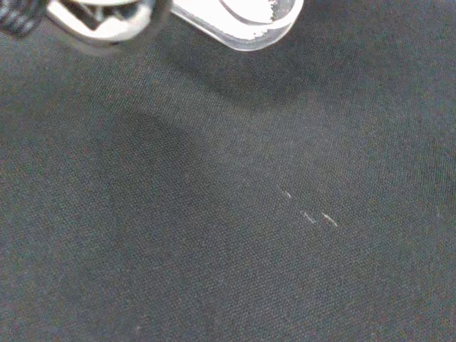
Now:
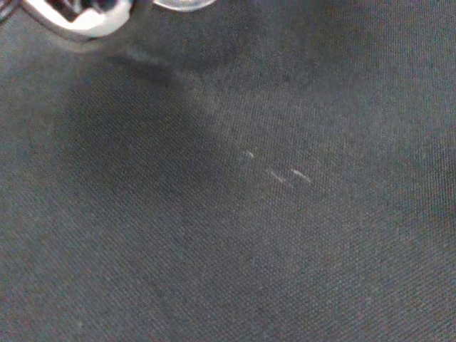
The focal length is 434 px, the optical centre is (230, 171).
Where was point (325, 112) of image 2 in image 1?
[357, 163]
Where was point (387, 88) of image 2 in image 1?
[413, 146]
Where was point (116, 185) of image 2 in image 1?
[174, 210]
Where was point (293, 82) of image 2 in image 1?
[332, 131]
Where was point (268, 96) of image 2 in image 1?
[309, 142]
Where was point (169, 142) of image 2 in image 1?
[221, 176]
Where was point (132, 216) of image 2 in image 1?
[185, 239]
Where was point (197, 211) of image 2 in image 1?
[240, 240]
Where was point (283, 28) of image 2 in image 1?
[328, 77]
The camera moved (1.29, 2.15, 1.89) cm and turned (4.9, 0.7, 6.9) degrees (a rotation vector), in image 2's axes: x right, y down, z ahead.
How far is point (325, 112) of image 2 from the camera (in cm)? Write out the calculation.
In image 1: (357, 163)
Lens distortion: small
Corrected for the turn = (357, 163) rotated by (-4.9, -0.7, -6.9) degrees = (352, 185)
Shift in y = 185 − 112 = 73 px
Pixels from centre = 185 − 171 = 14 px
Depth = (focal length × move down − pixels from centre × move ahead) ÷ shift = (434 × 2.15 − 14 × 1.89) ÷ 73 = (933.1 − 26.46) ÷ 73 = 906.64 ÷ 73 = 12.4 cm
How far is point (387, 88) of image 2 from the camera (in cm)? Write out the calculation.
In image 1: (413, 146)
Lens distortion: small
Corrected for the turn = (413, 146) rotated by (-4.9, -0.7, -6.9) degrees = (404, 162)
Shift in y = 162 − 88 = 74 px
Pixels from centre = 162 − 171 = -9 px
Depth = (focal length × move down − pixels from centre × move ahead) ÷ shift = (434 × 2.15 − (-9) × 1.89) ÷ 74 = (933.1 − (-17.01)) ÷ 74 = 950.11 ÷ 74 = 12.8 cm
